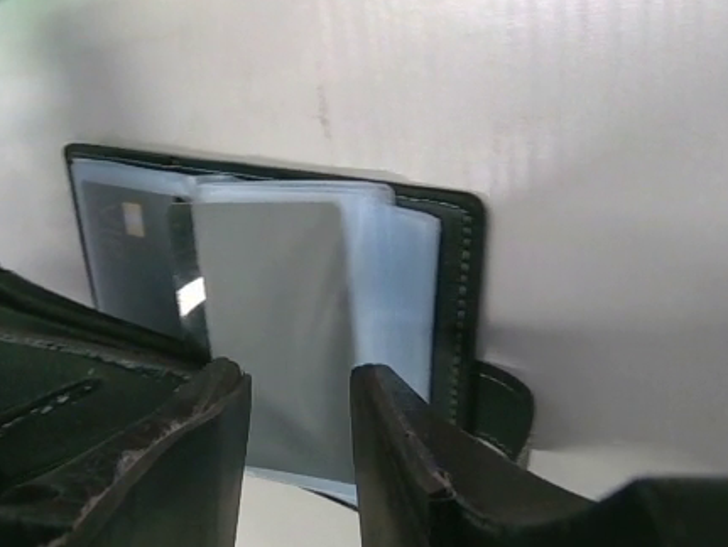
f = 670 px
Query: Report the depth value at the point at (568, 188).
Result: 0.139 meters
Query: Given the point at (63, 264) and the point at (617, 186), return the one closer to the camera.
Result: the point at (617, 186)
Query: Depth estimate for the point at (668, 49), please.
Result: 0.121 meters
Query: Find the depth of the point at (554, 333).
Result: 0.151 meters
Query: The point at (661, 276) is how far from the camera?
Result: 0.134 meters
Query: Determine whether the point at (543, 203) is located at a distance greater than 0.28 meters from the camera. Return a boolean.
Result: false
